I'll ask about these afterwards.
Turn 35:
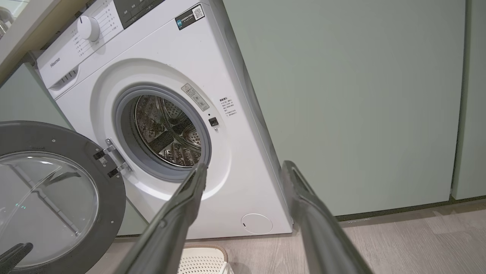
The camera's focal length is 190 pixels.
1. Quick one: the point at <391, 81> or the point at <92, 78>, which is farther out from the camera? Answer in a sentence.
Looking at the point at <92, 78> and the point at <391, 81>, the one further back is the point at <92, 78>.
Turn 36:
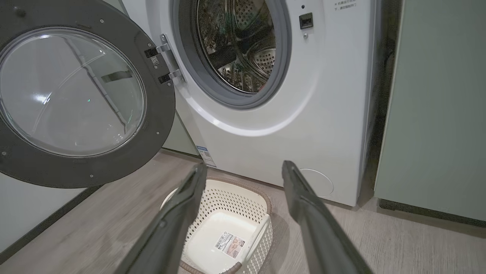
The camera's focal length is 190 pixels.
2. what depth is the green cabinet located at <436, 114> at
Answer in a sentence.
The image puts the green cabinet located at <436, 114> at a depth of 28.1 cm.
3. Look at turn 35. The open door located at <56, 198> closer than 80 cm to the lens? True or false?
True.
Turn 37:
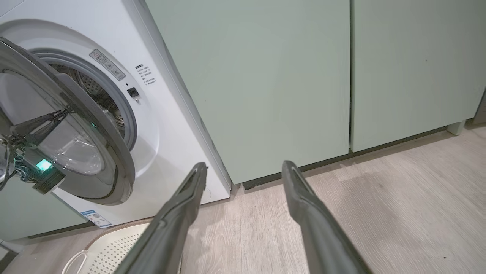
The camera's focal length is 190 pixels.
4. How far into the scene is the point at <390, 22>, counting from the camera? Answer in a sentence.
The camera is separated from the point at <390, 22> by 41.9 cm.
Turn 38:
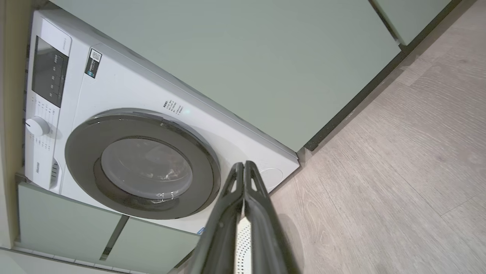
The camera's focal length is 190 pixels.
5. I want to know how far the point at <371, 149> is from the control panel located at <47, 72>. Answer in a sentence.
From the point at <371, 149> to the control panel located at <47, 72> it is 88.6 cm.
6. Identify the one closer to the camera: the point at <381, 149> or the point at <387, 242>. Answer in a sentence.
Of the point at <381, 149> and the point at <387, 242>, the camera is closer to the point at <387, 242>.
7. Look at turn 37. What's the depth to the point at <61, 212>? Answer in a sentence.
From the lens, the point at <61, 212> is about 70.2 cm away.
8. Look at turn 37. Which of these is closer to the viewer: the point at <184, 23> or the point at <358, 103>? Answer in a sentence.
Of the point at <184, 23> and the point at <358, 103>, the one in front from the camera's view is the point at <184, 23>.
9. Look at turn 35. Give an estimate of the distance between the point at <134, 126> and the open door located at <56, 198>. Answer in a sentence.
The segment joining the point at <134, 126> and the open door located at <56, 198> has a length of 28.9 cm.
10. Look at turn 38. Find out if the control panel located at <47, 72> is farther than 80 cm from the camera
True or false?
False.
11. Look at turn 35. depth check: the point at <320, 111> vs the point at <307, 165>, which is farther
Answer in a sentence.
Between the point at <320, 111> and the point at <307, 165>, the object deeper in the scene is the point at <307, 165>.
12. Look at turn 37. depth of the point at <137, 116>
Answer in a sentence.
The distance from the camera to the point at <137, 116> is 50.8 cm.
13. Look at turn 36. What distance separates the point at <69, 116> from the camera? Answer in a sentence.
As far as I can tell, the point at <69, 116> is 41.4 cm from the camera.
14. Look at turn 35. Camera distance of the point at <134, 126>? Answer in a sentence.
The point at <134, 126> lies at roughly 64.0 cm from the camera.
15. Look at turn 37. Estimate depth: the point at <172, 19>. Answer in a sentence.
From the lens, the point at <172, 19> is about 38.0 cm away.
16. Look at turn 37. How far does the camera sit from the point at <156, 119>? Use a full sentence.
The distance from the camera to the point at <156, 119> comes out to 49.6 cm.
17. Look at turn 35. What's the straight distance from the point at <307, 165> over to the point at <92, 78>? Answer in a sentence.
A straight line from the point at <307, 165> to the point at <92, 78> would be 64.5 cm long.
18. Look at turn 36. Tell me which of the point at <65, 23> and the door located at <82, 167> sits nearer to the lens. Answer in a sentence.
Of the point at <65, 23> and the door located at <82, 167>, the one in front from the camera's view is the point at <65, 23>.
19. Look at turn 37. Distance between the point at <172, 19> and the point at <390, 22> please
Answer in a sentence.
The vector from the point at <172, 19> to the point at <390, 22> has a length of 49.3 cm.
